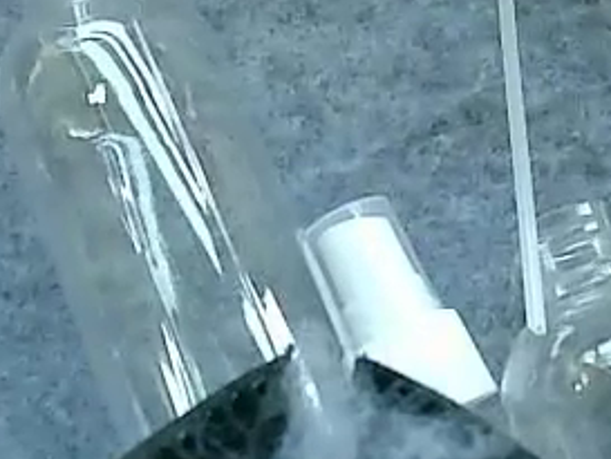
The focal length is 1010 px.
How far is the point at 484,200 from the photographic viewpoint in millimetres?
199

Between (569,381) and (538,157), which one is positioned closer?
(569,381)

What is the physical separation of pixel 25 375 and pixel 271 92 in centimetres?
7.4

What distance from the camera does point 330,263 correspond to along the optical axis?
0.604 ft

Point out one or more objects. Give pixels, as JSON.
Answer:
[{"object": "clear bottle", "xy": [133, 195]}]

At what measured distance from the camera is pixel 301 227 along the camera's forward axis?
197 millimetres

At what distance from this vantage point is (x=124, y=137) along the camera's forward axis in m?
0.20

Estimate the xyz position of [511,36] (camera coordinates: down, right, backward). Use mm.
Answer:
(-36, 38, -187)

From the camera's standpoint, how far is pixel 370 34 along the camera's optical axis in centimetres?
21.1

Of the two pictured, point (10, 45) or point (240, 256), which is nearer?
point (240, 256)

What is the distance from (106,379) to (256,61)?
71 millimetres

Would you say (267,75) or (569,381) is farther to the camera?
(267,75)

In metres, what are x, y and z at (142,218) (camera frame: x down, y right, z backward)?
(-0.002, -0.031, -0.193)

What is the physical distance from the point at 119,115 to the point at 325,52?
44mm

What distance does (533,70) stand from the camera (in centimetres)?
20.7

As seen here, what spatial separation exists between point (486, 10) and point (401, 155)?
1.47 inches

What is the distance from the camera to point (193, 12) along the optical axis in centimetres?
21.5

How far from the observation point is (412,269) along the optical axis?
0.600ft
